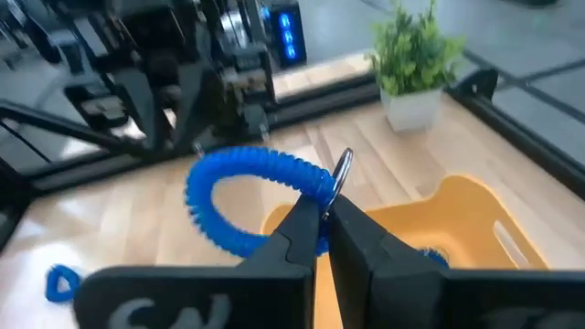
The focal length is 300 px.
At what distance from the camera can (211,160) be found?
113 millimetres

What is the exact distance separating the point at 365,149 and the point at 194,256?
291 millimetres

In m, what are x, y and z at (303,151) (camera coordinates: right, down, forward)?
(0.019, -0.024, 0.493)

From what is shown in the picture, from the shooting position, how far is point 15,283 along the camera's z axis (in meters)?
0.401

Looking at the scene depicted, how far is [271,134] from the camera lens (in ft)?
1.789

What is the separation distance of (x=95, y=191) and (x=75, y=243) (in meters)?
0.115

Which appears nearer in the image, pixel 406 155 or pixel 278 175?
pixel 278 175

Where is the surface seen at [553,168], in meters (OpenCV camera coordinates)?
(0.323, 0.004, 0.361)

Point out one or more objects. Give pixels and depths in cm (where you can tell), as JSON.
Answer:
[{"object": "blue ring", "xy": [239, 201]}, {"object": "yellow bin", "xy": [475, 229], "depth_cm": 27.5}]

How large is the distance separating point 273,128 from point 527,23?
303.0cm

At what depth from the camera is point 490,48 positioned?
7.491 feet

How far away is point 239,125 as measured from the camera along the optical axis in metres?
0.537

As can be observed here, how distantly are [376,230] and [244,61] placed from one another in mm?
249

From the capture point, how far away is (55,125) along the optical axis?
0.450m

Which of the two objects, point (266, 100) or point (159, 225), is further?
point (159, 225)

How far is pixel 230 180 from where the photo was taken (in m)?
0.473

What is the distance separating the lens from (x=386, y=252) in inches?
2.57
